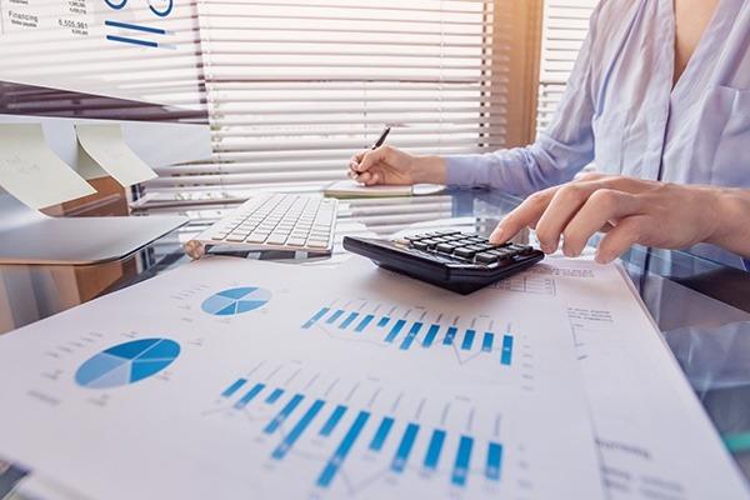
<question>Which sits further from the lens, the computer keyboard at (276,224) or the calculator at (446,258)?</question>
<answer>The computer keyboard.</answer>
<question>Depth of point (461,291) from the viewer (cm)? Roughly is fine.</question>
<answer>42 cm.</answer>
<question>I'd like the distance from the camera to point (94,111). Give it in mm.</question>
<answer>578 mm.</answer>
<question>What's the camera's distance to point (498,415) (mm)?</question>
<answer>274 mm.</answer>
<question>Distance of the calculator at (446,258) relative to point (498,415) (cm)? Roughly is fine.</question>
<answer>19 cm.</answer>
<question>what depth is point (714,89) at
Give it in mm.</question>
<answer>701 mm.</answer>
